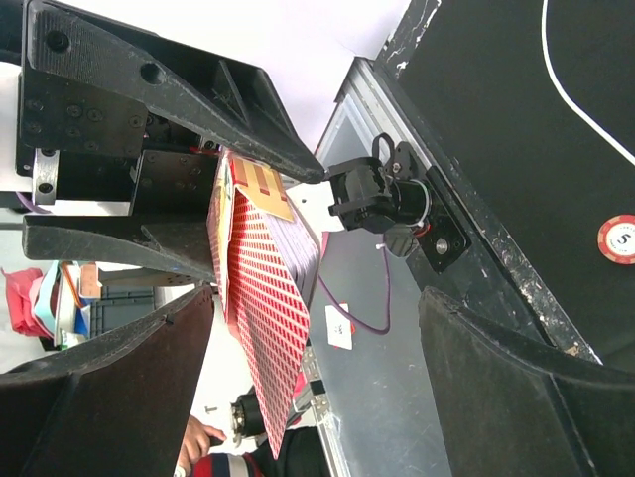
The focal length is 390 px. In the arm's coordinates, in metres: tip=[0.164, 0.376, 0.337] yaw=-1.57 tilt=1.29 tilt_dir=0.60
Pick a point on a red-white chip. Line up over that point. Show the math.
Red-white chip: at (616, 236)
Spot straight below the gripper: (314, 294)
Error right in the image ≈ -0.036 m, after correcting for the viewing angle (in raw pixels, the point is right of the landing spot)
Error up in the image ≈ 0.035 m
Image right, in the arm's axes = (cos(yaw), sin(yaw)) = (cos(-1.57), sin(-1.57)) = (0.001, -1.000)
Image up, in the arm's axes = (-sin(yaw), cos(yaw)) = (1.000, 0.001)
Move = error right × image right + error up × image up = -0.036 × (0.001, -1.000) + 0.035 × (1.000, 0.001) = (0.035, 0.036) m
Target = tip + move = (0.164, 0.376) + (0.035, 0.036) = (0.199, 0.412) m
Distance to move = √(0.035² + 0.036²) = 0.050 m
Lined up before moving (within 0.02 m)? 0.050 ≥ 0.02, so no
